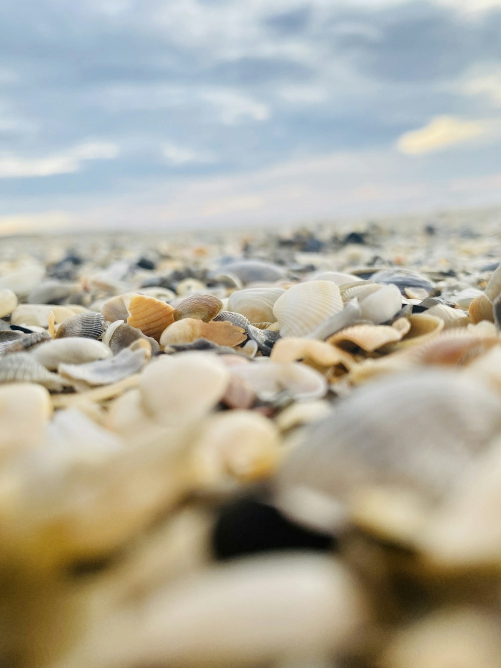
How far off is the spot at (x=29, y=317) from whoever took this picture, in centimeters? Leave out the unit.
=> 33.2
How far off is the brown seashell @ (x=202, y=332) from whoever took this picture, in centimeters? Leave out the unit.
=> 26.4
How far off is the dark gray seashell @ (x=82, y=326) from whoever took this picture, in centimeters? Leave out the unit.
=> 28.7
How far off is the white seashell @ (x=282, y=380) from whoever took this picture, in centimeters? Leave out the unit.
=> 21.5
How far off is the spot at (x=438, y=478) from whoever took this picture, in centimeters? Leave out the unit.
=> 16.0
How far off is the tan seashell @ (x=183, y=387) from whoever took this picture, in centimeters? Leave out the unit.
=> 19.4
